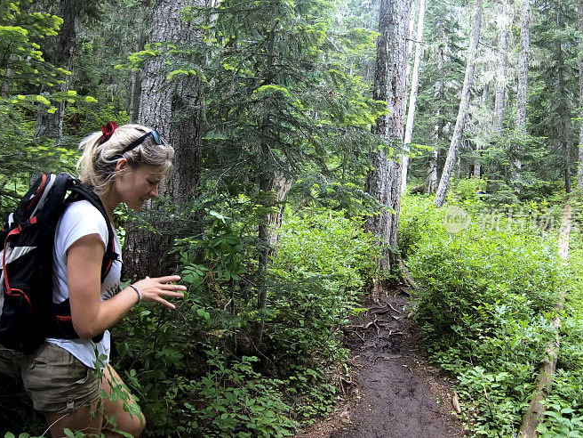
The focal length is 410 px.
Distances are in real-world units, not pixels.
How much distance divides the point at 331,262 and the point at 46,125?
23.2ft

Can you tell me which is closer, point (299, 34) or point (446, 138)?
point (299, 34)

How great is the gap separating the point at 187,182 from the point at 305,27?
6.99 feet

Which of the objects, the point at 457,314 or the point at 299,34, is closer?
the point at 299,34

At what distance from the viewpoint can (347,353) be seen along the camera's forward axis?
19.6ft

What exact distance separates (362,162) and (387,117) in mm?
4547

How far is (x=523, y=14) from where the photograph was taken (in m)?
20.0

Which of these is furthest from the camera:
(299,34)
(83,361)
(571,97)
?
(571,97)

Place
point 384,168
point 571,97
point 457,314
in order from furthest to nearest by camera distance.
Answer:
point 571,97 > point 384,168 > point 457,314

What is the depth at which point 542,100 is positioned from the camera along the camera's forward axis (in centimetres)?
2265

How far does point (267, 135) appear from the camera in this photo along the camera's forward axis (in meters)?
4.20

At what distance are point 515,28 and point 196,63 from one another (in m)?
24.6

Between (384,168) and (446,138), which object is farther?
(446,138)

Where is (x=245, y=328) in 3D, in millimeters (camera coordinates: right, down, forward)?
(-508, 1217, 4588)

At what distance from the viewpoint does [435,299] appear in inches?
251

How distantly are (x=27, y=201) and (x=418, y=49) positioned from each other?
2279cm

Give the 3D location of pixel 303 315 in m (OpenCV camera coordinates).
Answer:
(0.15, 1.25, 5.38)

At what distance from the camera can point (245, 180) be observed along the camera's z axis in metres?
4.19

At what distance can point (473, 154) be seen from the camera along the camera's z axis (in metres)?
20.0

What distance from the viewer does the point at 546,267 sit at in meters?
6.40

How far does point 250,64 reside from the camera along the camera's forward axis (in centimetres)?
438

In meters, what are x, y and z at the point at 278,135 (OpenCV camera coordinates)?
(-0.13, -0.86, 4.30)

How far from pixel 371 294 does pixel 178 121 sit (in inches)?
211
